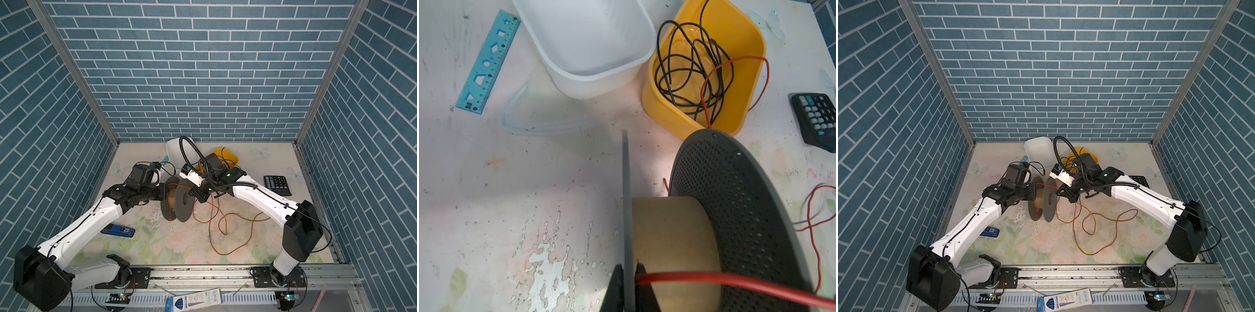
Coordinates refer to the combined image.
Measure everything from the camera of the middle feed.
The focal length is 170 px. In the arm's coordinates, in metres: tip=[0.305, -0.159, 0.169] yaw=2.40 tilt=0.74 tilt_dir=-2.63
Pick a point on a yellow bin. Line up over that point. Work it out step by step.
Yellow bin: pixel (750, 89)
Going straight down, the gripper lands at: (594, 236)
Gap right in the image ≈ 0.234 m
Gap up in the image ≈ 0.212 m
Image right, in the arm's axes = (cos(yaw), sin(yaw)) = (cos(2.40), sin(2.40)) = (-0.737, 0.675)
Image up, in the arm's axes = (-sin(yaw), cos(yaw)) = (-0.675, -0.737)
Move = gap right × image right + gap up × image up = 0.234 × (-0.737, 0.675) + 0.212 × (-0.675, -0.737) = (-0.316, 0.002) m
New position = tip + move = (0.305, -0.159) + (-0.316, 0.002) = (-0.011, -0.157) m
Length of the move = √((-0.316)² + 0.002²) = 0.316 m
Already lined up (within 0.02 m)? 0.316 ≥ 0.02, so no
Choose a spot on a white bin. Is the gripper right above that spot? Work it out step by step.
White bin: pixel (628, 67)
Going straight down, the gripper lands at: (594, 236)
Gap right in the image ≈ 0.029 m
Gap up in the image ≈ 0.204 m
Image right, in the arm's axes = (cos(yaw), sin(yaw)) = (cos(2.40), sin(2.40)) = (-0.737, 0.675)
Image up, in the arm's axes = (-sin(yaw), cos(yaw)) = (-0.675, -0.737)
Move = gap right × image right + gap up × image up = 0.029 × (-0.737, 0.675) + 0.204 × (-0.675, -0.737) = (-0.159, -0.131) m
New position = tip + move = (0.305, -0.159) + (-0.159, -0.131) = (0.146, -0.290) m
Length of the move = √((-0.159)² + (-0.131)²) = 0.206 m
Lined up (within 0.02 m)? 0.206 ≥ 0.02, so no
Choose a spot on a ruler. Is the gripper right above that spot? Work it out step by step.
Ruler: pixel (488, 62)
Going straight down, the gripper lands at: (594, 236)
Gap right in the image ≈ -0.158 m
Gap up in the image ≈ 0.227 m
Image right, in the arm's axes = (cos(yaw), sin(yaw)) = (cos(2.40), sin(2.40)) = (-0.737, 0.675)
Image up, in the arm's axes = (-sin(yaw), cos(yaw)) = (-0.675, -0.737)
Move = gap right × image right + gap up × image up = -0.158 × (-0.737, 0.675) + 0.227 × (-0.675, -0.737) = (-0.037, -0.274) m
New position = tip + move = (0.305, -0.159) + (-0.037, -0.274) = (0.268, -0.433) m
Length of the move = √((-0.037)² + (-0.274)²) = 0.276 m
Lined up (within 0.02 m)? 0.276 ≥ 0.02, so no
